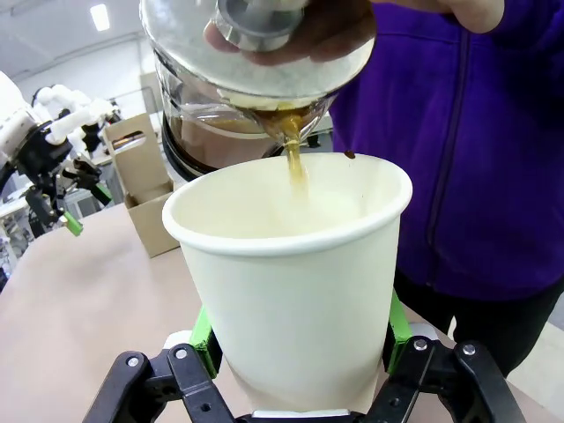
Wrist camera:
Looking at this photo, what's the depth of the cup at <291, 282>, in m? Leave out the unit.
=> 0.073
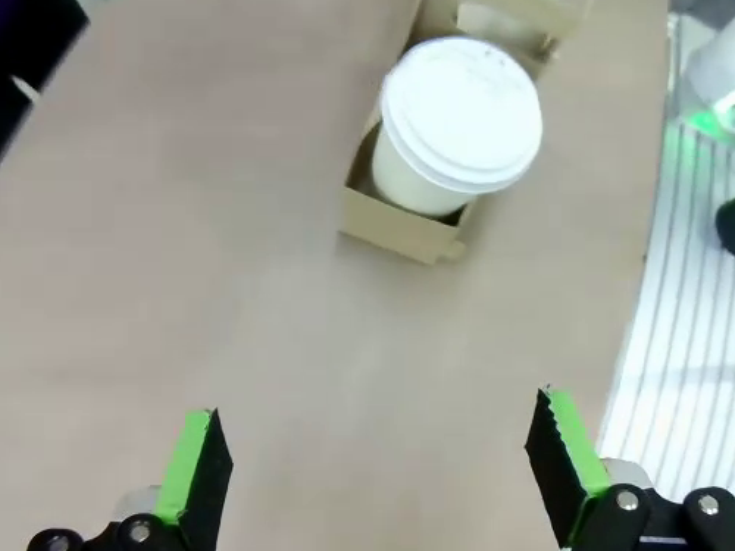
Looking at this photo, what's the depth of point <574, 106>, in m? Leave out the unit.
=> 0.484
